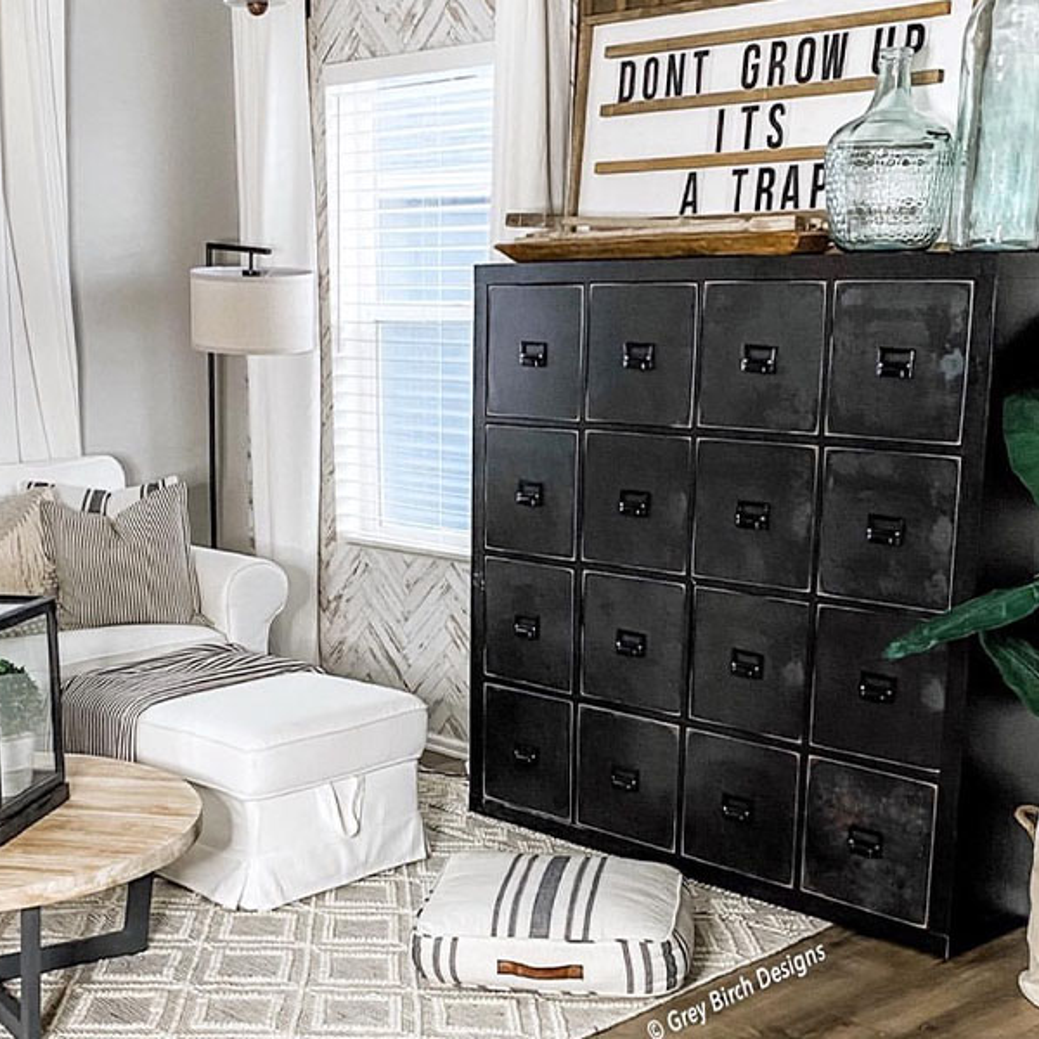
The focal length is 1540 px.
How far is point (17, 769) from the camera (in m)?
2.760
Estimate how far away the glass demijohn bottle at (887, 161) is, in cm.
294.9
